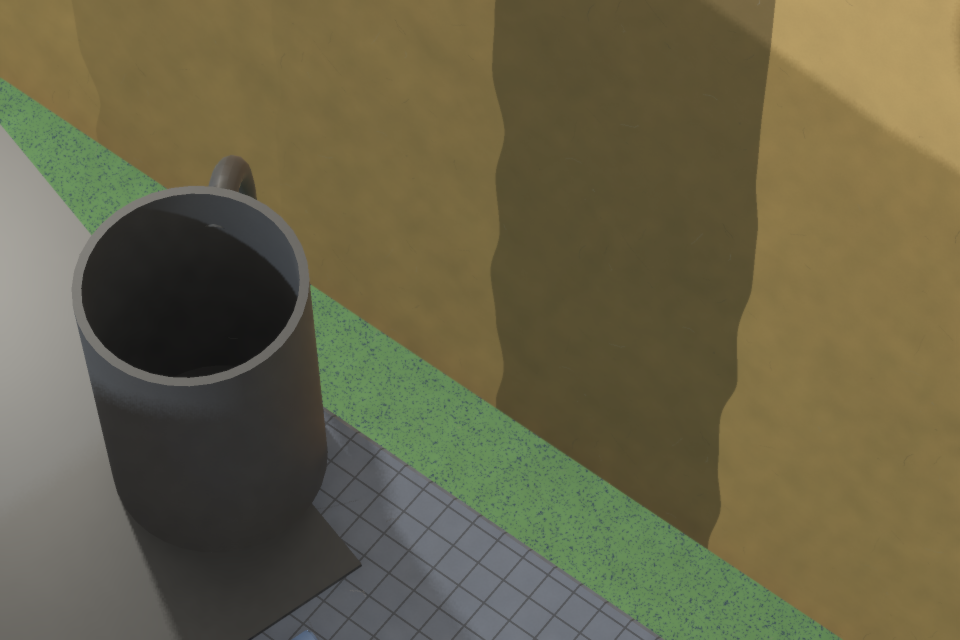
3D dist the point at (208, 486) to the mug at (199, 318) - 0.07 m
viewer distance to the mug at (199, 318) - 1.01 m
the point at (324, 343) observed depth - 1.85 m
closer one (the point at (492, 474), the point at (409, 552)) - the point at (409, 552)
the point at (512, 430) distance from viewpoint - 1.81 m
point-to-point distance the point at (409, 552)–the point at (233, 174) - 0.14 m
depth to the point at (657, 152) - 1.48 m
